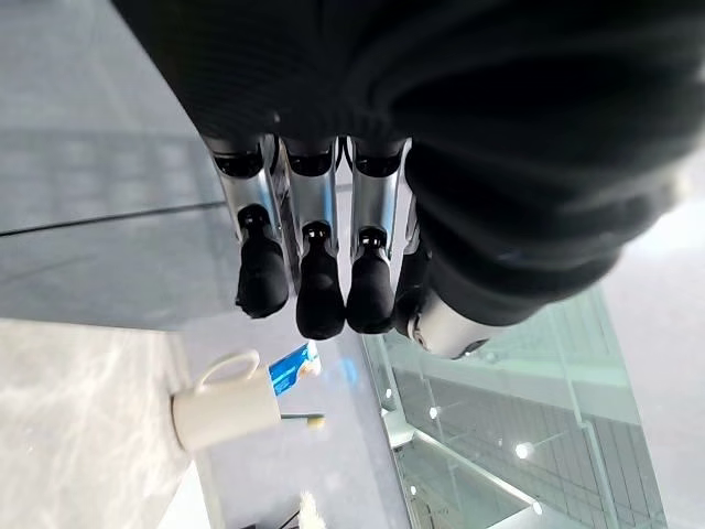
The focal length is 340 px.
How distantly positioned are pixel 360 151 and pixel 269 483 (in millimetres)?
591

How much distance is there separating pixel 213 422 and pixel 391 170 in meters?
0.418

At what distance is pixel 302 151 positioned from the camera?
0.373 ft

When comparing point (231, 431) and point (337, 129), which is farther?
point (231, 431)

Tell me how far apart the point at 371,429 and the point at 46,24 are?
88.4 centimetres

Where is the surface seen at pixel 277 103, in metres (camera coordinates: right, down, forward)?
(-0.017, -0.038, 0.071)

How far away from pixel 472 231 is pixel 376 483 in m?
0.671

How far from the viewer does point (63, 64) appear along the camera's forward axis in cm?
55.2

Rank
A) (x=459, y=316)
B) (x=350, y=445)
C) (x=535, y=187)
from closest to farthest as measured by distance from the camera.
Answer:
1. (x=535, y=187)
2. (x=459, y=316)
3. (x=350, y=445)

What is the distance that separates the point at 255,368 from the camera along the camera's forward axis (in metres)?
0.494

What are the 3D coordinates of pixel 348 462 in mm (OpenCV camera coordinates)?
(-19, 313, 615)

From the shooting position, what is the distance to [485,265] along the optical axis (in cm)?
7.5

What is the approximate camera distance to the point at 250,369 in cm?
49.1

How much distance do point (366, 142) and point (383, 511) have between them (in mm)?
695

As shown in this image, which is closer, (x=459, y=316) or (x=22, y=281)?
(x=459, y=316)

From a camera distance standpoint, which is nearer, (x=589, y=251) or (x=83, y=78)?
(x=589, y=251)

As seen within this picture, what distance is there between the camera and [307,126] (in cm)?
7.6

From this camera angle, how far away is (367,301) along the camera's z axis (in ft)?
0.404

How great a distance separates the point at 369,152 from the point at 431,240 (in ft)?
0.165

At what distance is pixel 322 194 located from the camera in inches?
5.18

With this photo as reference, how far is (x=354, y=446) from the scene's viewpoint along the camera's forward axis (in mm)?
625

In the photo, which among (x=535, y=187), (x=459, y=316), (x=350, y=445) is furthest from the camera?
(x=350, y=445)

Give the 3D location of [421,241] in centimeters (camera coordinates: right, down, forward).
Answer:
(1.9, -1.3, 10.3)
